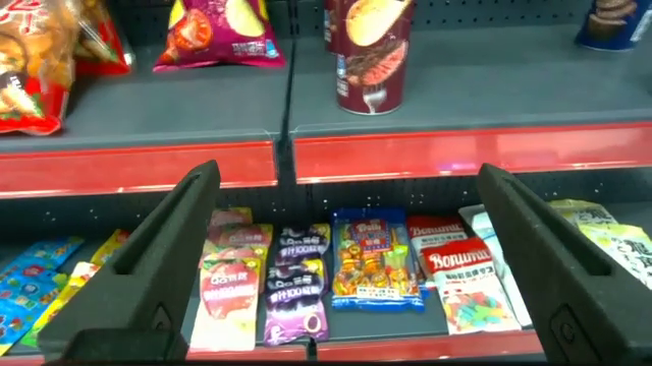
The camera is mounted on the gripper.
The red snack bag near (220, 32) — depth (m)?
0.399 m
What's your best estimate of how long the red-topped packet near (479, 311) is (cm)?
16.7 cm
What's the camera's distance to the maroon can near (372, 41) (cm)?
27.2 cm
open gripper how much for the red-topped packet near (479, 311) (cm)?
11.0 cm
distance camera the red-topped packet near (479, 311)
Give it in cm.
57.3 cm
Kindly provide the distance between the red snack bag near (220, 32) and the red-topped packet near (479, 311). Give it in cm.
58.9 cm
